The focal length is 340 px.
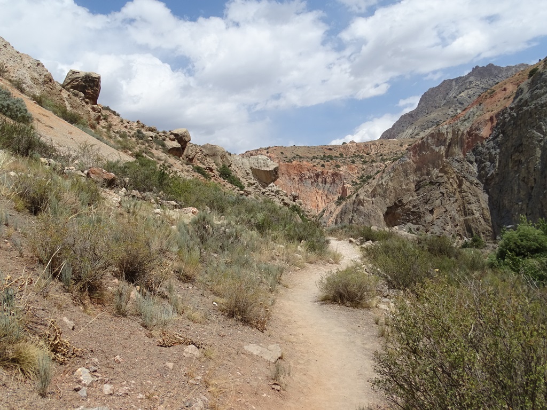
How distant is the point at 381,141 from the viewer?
79562 mm

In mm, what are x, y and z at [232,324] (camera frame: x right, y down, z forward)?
(-547, 1597, 4562)

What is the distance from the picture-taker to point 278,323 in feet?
17.6

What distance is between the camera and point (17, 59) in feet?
63.8

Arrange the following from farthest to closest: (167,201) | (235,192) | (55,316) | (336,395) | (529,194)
(235,192)
(529,194)
(167,201)
(336,395)
(55,316)

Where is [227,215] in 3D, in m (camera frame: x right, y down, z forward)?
(-1.51, 0.34, 11.18)

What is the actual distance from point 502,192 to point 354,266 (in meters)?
18.0

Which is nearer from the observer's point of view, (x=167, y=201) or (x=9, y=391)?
(x=9, y=391)

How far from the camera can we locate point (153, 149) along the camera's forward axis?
24.2 metres

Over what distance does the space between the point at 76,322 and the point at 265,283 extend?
167 inches

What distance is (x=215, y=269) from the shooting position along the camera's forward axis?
20.1ft

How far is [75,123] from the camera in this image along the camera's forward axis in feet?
61.0

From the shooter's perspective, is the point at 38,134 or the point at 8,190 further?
the point at 38,134

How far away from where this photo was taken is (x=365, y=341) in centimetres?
514

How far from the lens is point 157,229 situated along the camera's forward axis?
6246 mm

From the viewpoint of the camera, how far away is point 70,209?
5512 mm

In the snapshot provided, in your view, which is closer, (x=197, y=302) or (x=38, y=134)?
(x=197, y=302)

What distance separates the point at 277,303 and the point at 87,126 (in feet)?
59.1

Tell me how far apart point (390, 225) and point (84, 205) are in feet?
87.3

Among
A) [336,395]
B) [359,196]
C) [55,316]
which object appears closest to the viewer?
[55,316]

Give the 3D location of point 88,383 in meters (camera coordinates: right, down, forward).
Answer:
(-1.32, 1.27, 2.43)

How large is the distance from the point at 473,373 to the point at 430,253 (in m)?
9.69

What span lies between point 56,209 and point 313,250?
25.9ft
